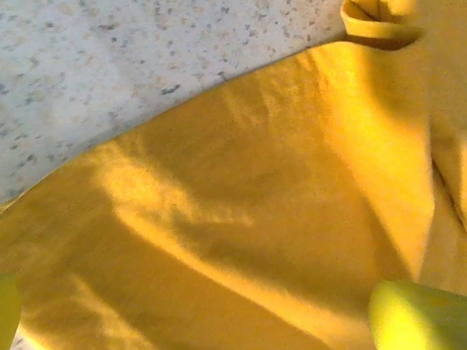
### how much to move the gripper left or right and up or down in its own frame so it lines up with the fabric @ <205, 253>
Right by 0.5 cm; down by 3.5 cm

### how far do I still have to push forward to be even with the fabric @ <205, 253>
Approx. 5.6 cm

